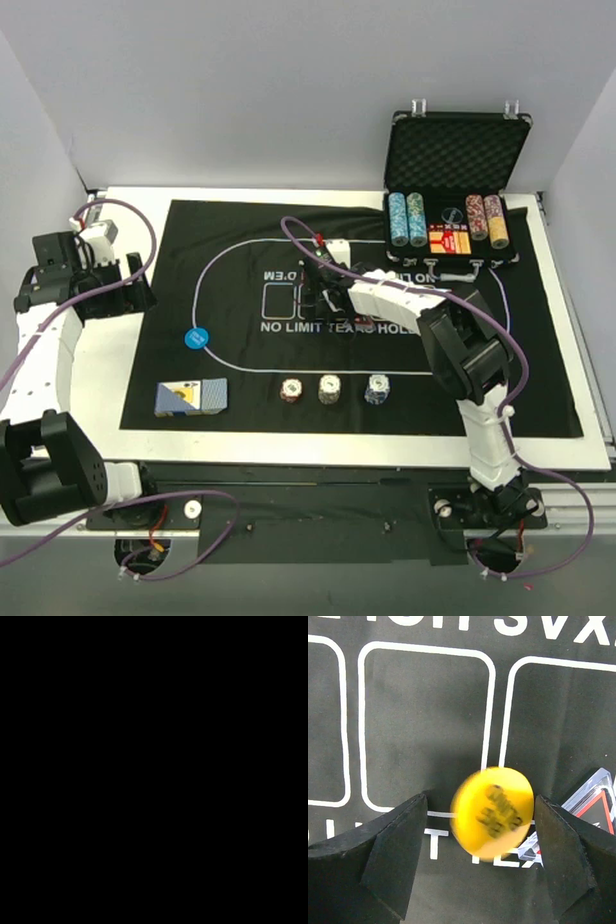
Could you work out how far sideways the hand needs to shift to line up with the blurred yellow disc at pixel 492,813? It comes to 0.7 cm to the right.
